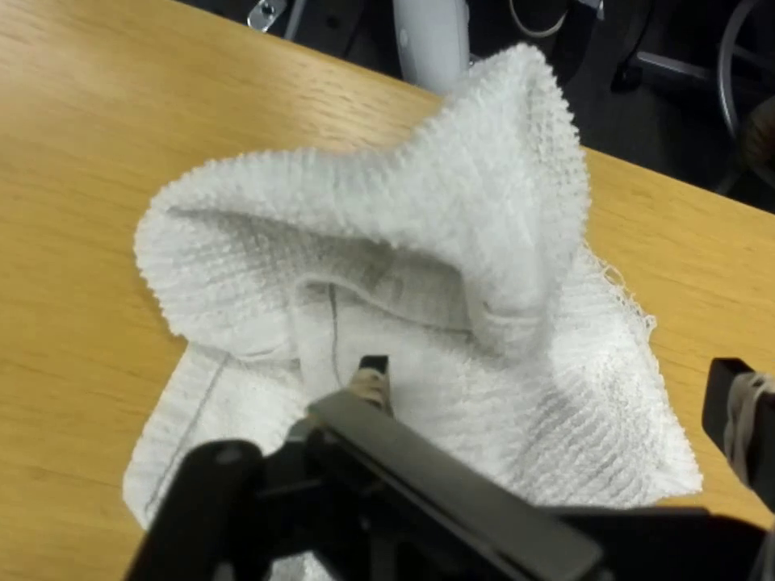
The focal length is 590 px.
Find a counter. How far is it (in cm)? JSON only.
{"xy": [41, 243], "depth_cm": 21.2}
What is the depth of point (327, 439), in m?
0.11
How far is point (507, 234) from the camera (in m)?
0.18
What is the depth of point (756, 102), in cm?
119.8
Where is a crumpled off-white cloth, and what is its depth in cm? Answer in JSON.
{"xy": [444, 372], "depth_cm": 20.6}
